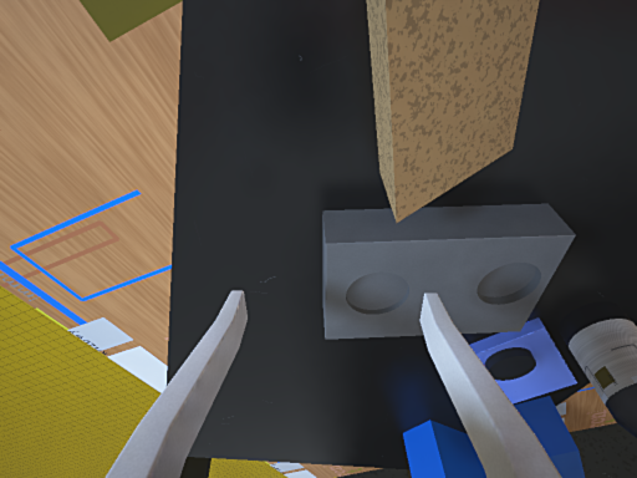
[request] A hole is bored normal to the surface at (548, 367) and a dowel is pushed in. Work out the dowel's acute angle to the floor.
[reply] ~90°
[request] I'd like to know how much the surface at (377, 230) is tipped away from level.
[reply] ~90°
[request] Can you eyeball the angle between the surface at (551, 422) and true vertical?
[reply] ~0°
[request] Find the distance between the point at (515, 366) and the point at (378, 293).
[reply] ~6 inches
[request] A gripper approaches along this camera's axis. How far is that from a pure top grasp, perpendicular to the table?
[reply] ~41°
